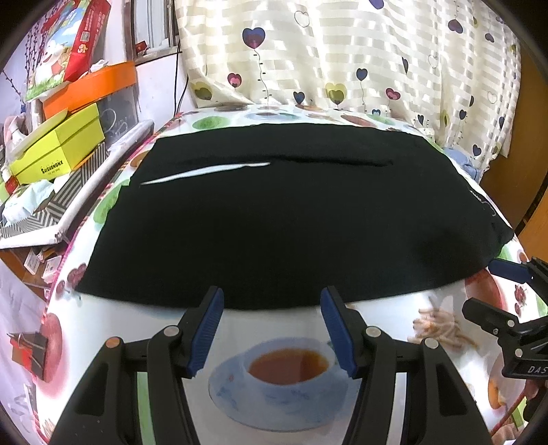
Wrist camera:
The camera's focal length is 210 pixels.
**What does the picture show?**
A dark piece of fabric lies spread on a white, heart-patterned cover, with black gripper fingers in the foreground and colourful boxes off to the left.

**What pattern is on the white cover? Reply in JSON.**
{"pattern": "hearts"}

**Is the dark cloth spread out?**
Yes, it's laid out flat.

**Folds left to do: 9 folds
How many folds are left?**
There are 9 folds left to do.

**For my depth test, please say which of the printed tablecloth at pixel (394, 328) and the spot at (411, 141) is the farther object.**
the spot at (411, 141)

